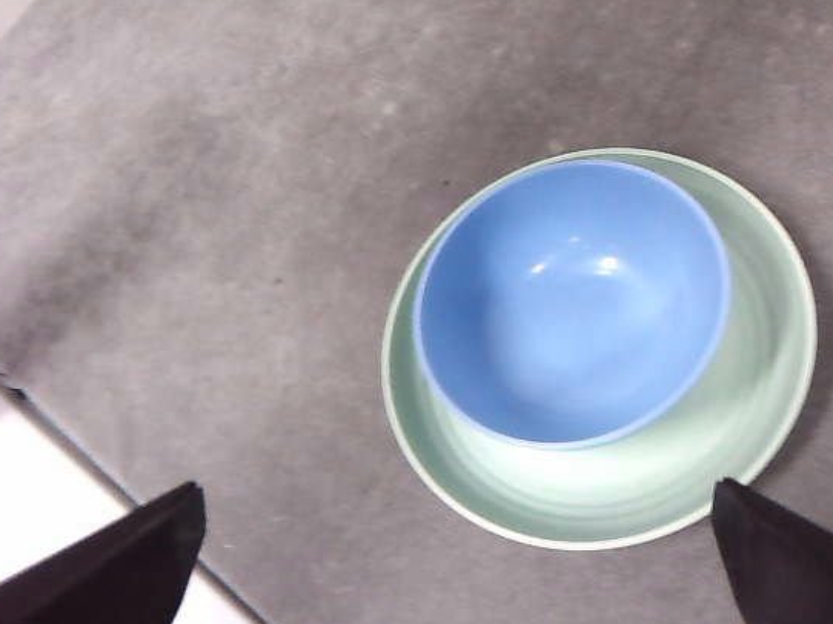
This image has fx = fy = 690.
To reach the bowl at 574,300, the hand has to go right.
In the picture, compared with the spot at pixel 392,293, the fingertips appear lower.
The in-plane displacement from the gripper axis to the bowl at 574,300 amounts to 6 centimetres right and 4 centimetres down.
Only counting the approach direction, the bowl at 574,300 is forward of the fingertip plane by 23 centimetres.
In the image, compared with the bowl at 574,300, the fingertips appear lower.
